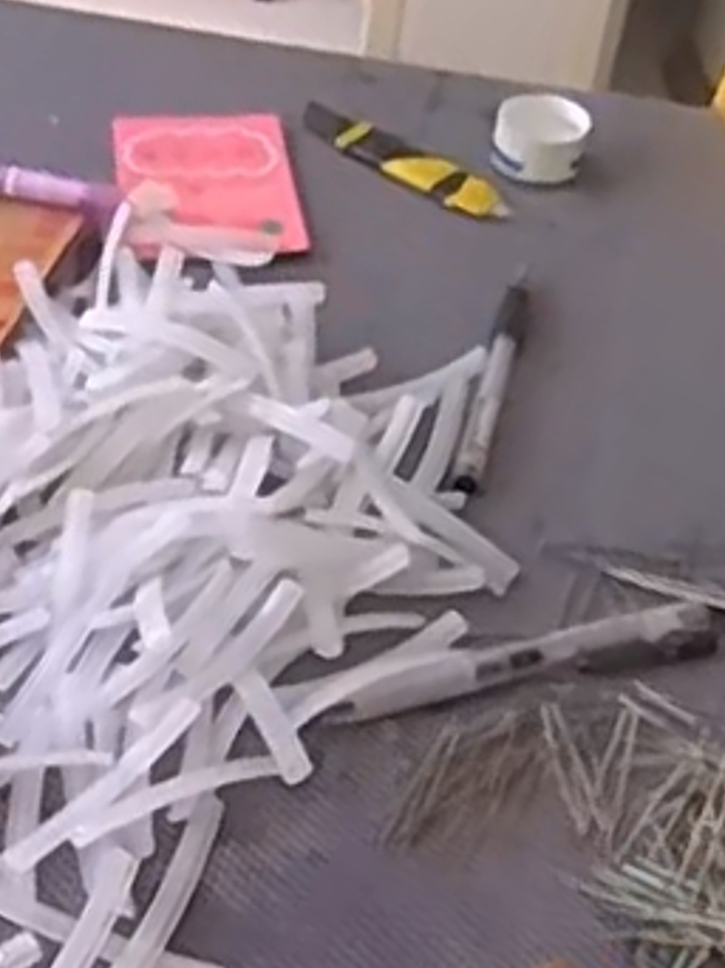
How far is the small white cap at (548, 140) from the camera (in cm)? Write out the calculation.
Edges: (492, 133), (592, 133)
Physical span: about 4.2 cm
Span in the image = 592 - 492 = 100 px
Focal length: about 1620 px
Depth = focal length * physical span / span in the image = 1620 * 4.2 / 100 = 68.0 cm
